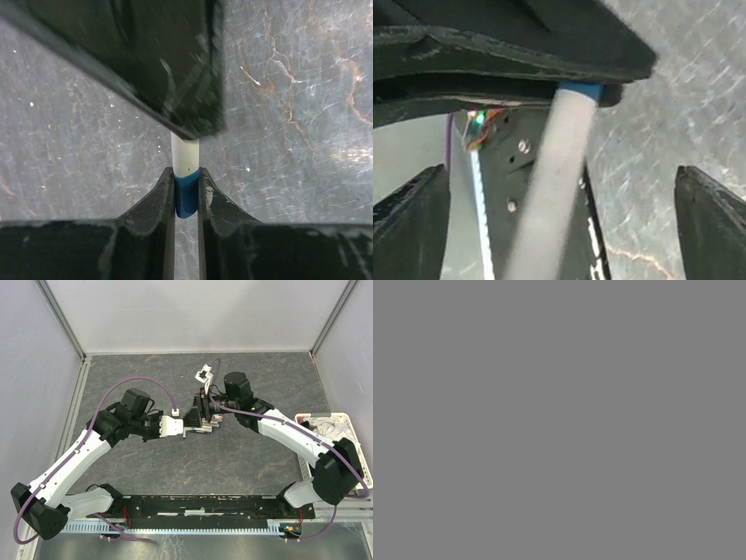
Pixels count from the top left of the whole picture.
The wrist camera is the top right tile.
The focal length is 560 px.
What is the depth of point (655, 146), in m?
0.411
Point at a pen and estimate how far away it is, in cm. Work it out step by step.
Position in the image: (539, 235)
Edge pixels: (510, 246), (563, 259)
Apparent span = √((563 - 510)² + (259 - 246)²) = 55 px
Actual span ≈ 1.4 cm
Distance = focal length × actual span / apparent span = 560 × 1.4 / 55 = 14.3 cm
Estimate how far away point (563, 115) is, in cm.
16.5
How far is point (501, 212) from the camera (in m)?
0.499
